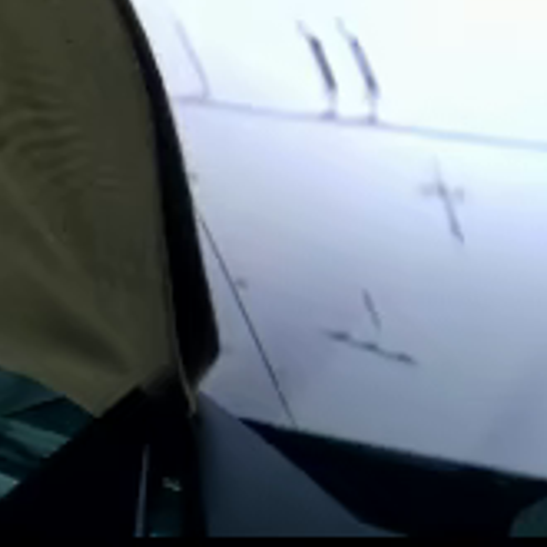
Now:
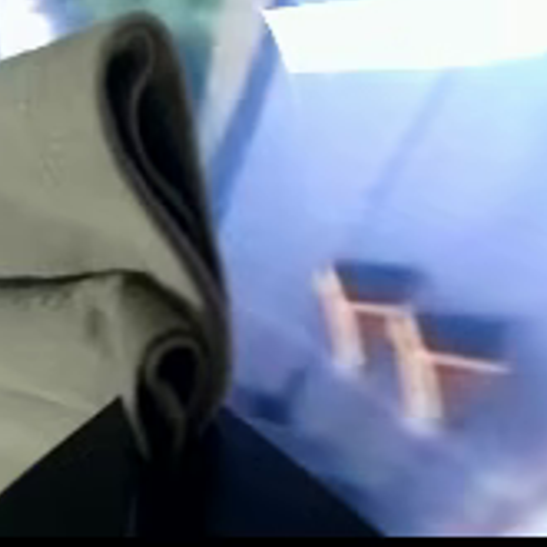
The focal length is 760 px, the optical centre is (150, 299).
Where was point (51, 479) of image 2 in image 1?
on the gripper
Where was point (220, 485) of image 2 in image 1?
on the gripper
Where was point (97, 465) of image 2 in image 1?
on the gripper
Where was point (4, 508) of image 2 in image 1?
on the gripper
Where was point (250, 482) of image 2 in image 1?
on the gripper
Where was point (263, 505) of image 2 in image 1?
on the gripper
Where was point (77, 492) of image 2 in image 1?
on the gripper
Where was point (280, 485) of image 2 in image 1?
on the gripper
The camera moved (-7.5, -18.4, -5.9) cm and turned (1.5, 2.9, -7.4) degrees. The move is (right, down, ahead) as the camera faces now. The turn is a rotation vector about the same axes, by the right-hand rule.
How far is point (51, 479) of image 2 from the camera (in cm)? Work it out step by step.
Match in image 1: it moves with the camera, so can't triangulate
Estimated depth: about 11.6 cm
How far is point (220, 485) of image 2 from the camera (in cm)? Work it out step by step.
Match in image 1: it moves with the camera, so can't triangulate
Estimated depth: about 11.9 cm
